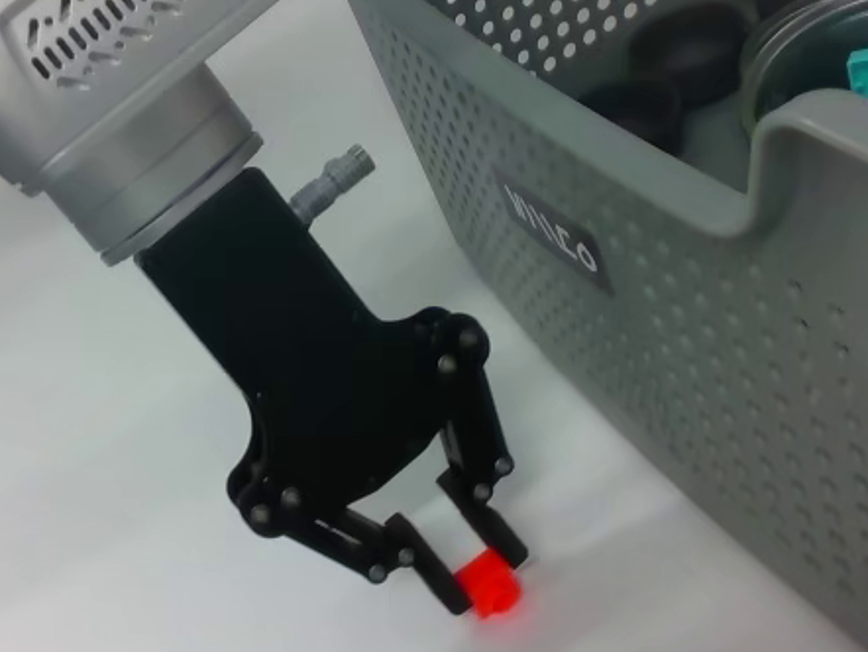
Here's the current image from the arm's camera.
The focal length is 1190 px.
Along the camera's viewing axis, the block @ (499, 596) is 14 inches out.
